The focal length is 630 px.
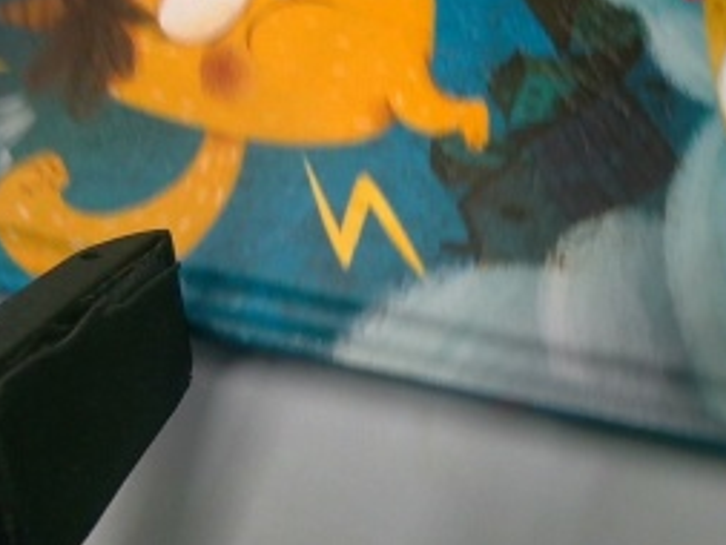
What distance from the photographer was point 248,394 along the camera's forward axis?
9.4cm

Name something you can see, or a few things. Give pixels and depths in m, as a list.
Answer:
- book (420, 133): 0.099 m

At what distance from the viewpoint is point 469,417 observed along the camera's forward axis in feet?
0.279

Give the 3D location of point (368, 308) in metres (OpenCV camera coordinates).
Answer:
(0.001, 0.005, 0.088)

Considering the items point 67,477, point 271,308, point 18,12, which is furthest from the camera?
point 18,12

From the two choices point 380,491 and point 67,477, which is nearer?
point 67,477

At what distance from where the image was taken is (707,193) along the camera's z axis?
0.296ft

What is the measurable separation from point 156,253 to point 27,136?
0.118 ft

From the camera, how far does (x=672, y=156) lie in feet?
0.307

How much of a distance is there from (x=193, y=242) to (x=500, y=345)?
46 millimetres

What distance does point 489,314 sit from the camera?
0.283 ft

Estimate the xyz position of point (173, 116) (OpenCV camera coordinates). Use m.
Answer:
(-0.029, -0.025, 0.103)

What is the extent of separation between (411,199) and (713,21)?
6.9 cm

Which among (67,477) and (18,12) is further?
(18,12)

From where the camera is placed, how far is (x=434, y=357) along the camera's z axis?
0.084 m

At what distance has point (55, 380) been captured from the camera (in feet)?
0.218

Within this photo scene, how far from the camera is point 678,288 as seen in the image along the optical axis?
8.5 centimetres

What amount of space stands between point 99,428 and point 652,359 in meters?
0.069
